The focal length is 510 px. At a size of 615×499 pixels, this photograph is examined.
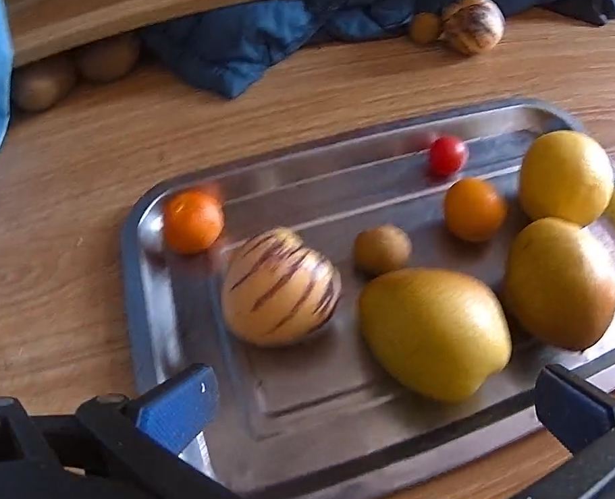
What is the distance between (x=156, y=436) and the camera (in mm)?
104

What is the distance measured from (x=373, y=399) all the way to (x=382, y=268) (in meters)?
0.065

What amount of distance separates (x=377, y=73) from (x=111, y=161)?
205 mm

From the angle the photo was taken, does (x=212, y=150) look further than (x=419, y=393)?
Yes

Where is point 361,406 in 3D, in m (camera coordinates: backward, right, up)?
(-0.220, 0.024, -0.072)

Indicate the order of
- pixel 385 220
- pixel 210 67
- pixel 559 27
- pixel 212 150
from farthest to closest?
pixel 559 27 > pixel 210 67 > pixel 212 150 > pixel 385 220

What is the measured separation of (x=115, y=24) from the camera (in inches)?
12.73

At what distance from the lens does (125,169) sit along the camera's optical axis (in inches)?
12.60

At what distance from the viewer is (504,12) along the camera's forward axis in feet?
1.311

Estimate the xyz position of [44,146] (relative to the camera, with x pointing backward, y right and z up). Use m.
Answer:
(-0.343, -0.205, 0.077)

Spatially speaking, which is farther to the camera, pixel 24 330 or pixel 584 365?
pixel 24 330

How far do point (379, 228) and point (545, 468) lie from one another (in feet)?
0.468

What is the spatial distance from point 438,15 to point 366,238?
0.243 metres

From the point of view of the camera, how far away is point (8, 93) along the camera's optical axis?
0.331 meters

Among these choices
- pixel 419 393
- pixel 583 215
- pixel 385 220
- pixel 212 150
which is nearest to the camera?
pixel 419 393

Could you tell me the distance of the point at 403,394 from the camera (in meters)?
0.222

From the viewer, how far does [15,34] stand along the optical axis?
33.1cm

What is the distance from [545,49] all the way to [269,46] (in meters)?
0.234

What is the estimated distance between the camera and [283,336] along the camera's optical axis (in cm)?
21.6

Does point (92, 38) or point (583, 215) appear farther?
point (92, 38)

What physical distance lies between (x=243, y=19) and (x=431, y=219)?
0.204 meters

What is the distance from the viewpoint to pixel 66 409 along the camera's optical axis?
0.744 ft

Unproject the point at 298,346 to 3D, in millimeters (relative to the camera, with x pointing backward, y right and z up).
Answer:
(-240, -5, -47)
